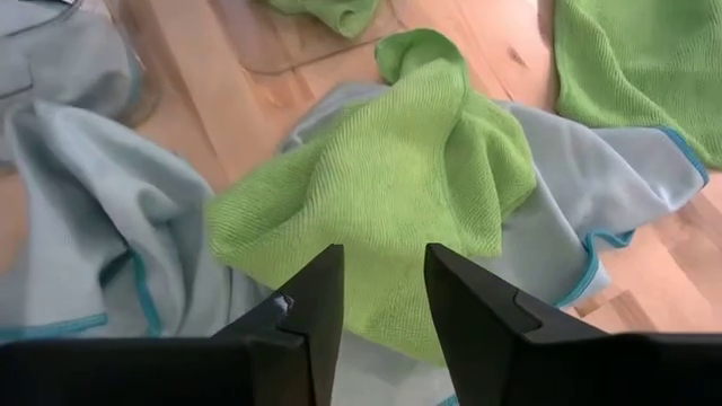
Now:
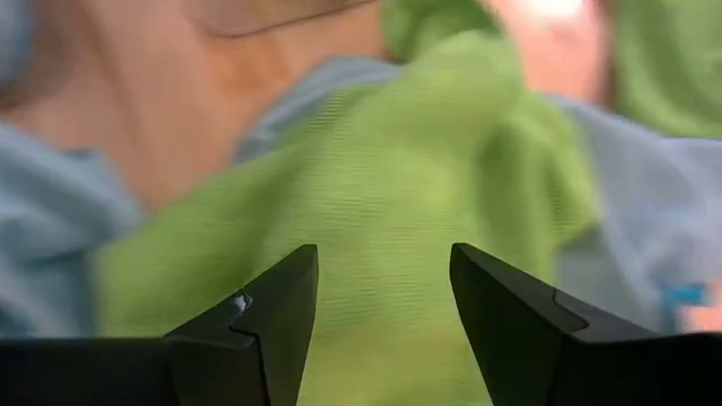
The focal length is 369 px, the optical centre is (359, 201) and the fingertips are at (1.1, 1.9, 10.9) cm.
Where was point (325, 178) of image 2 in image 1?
[338, 160]
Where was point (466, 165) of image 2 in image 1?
[436, 150]
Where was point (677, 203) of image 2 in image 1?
[598, 174]
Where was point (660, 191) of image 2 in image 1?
[585, 165]
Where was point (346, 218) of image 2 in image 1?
[355, 181]
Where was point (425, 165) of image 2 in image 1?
[406, 149]
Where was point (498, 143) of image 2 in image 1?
[458, 135]
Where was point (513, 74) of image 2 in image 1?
[467, 87]
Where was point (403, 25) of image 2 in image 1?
[392, 58]
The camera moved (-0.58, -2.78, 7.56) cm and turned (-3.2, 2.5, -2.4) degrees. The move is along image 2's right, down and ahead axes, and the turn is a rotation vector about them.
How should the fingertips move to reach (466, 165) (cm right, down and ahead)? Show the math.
Same point in image 1: (436, 150)
Lens distortion: small
Corrected for the turn = (436, 150) rotated by (3.2, -2.5, 2.4) degrees = (422, 132)
Shift in x = 422 − 466 = -44 px
Pixels from centre = 422 − 359 = 63 px
Depth = (focal length × move right − pixels from centre × move ahead) / shift = (369 × (-0.58) − 63 × 7.56) / (-44) = (-214.02 − 476.28) / (-44) = -690.3 / (-44) = 15.7 cm
Right of the camera = (x − centre x) × depth / focal length = (466 − 359) × 15.7 / 369 = 4.6 cm
Down from the camera = (y − centre y) × depth / focal length = (165 − 201) × 15.7 / 369 = -1.5 cm
From the fingertips = (right, down, depth) − fingertips = (4.6, -1.5, 15.7) − (1.1, 1.9, 10.9) = (3.5, -3.4, 4.8) cm
Between the fingers? no
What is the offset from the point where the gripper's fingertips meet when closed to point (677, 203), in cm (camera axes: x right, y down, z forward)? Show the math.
Same point in image 1: (598, 174)
Lens distortion: small
Corrected for the turn = (598, 174) rotated by (3.2, -2.5, 2.4) degrees = (578, 164)
Shift in x = 578 − 677 = -99 px
Pixels from centre = 578 − 359 = 219 px
Depth = (focal length × move right − pixels from centre × move ahead) / shift = (369 × (-0.58) − 219 × 7.56) / (-99) = (-214.02 − 1655.64) / (-99) = -1869.66 / (-99) = 18.9 cm
Right of the camera ≈ 16.6 cm
Down from the camera ≈ 0.1 cm
From the fingertips = (right, down, depth) − fingertips = (16.6, 0.1, 18.9) − (1.1, 1.9, 10.9) = (15.5, -1.8, 8.0) cm
Between the fingers? no
